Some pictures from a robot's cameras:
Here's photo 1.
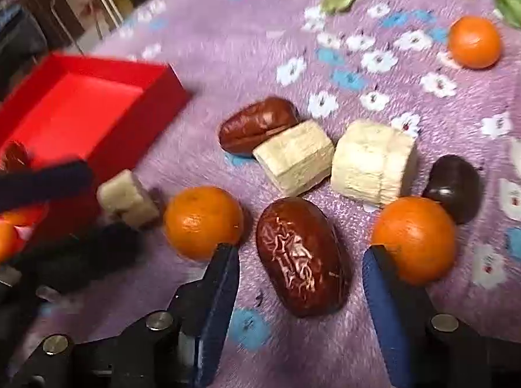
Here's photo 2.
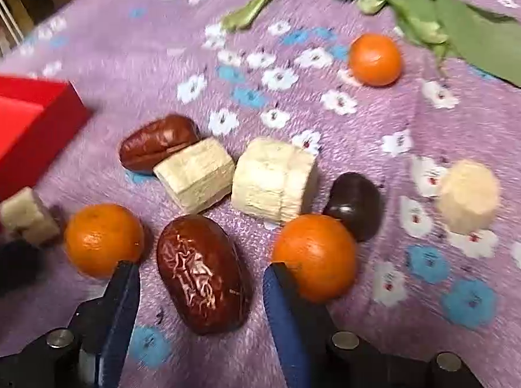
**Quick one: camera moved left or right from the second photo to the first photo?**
left

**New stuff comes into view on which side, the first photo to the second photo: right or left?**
right

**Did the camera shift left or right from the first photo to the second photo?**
right

